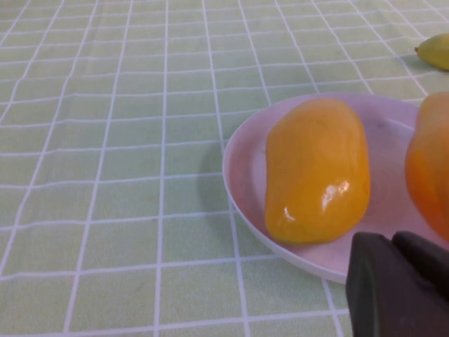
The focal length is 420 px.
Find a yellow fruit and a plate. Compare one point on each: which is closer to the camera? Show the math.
Yellow fruit: pixel (317, 196), depth ≈ 22.6 cm
Plate: pixel (387, 119), depth ≈ 34.9 cm
Compare the depths: 22.6 < 34.9
Closer: yellow fruit
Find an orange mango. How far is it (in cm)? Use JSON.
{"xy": [426, 166], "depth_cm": 23.8}
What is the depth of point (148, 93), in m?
0.41
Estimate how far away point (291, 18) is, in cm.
53.6
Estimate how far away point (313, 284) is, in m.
0.24
